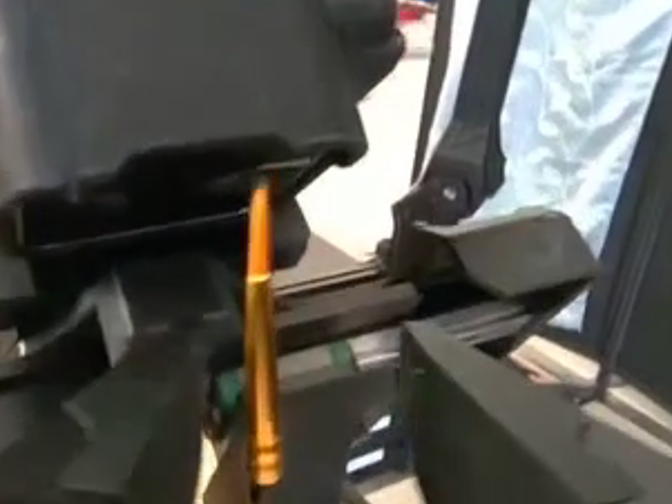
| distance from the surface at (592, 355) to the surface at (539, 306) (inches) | 85.2 |
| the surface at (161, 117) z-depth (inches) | 3.6 |
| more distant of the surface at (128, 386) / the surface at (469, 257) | surface at (469, 257) |
